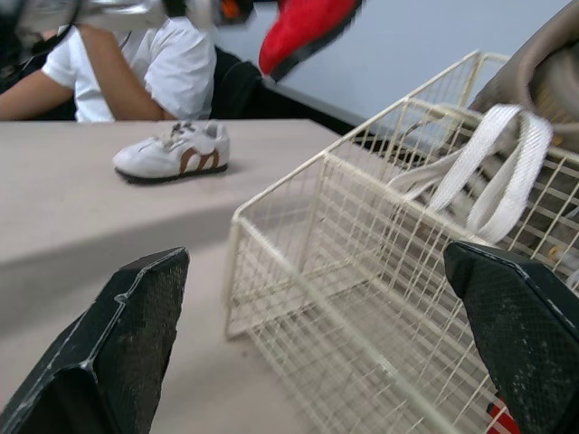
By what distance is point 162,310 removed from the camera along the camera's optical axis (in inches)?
3.20

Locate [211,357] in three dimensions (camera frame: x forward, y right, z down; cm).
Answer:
(25.3, -5.6, 9.9)

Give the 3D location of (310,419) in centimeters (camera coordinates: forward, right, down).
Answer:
(22.9, 1.4, 13.0)

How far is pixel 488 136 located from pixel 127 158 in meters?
0.40

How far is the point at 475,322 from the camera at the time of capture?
0.09 metres

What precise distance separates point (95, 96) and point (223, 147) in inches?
20.90

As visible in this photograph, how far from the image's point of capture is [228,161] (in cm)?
55.4

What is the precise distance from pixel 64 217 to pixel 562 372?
40.2 centimetres

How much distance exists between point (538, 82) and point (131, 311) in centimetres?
22.6

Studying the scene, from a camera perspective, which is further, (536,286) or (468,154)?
(468,154)

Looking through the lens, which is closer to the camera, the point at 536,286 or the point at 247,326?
the point at 536,286

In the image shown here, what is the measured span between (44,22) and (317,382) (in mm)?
313

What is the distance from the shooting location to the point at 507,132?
0.20 m

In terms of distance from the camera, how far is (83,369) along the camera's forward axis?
5.6cm

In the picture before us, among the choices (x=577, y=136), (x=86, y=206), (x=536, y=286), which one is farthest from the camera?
(x=86, y=206)

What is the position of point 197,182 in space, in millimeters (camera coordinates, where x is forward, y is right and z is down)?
(478, -124, -51)

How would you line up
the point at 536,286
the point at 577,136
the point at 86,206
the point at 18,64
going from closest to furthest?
the point at 536,286 < the point at 577,136 < the point at 18,64 < the point at 86,206

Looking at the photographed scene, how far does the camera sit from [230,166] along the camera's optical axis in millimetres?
539

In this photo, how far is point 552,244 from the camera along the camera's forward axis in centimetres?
18.5

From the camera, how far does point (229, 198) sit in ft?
1.50

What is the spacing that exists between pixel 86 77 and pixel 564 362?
38.35 inches

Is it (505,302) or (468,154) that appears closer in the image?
(505,302)

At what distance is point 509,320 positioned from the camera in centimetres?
7.3
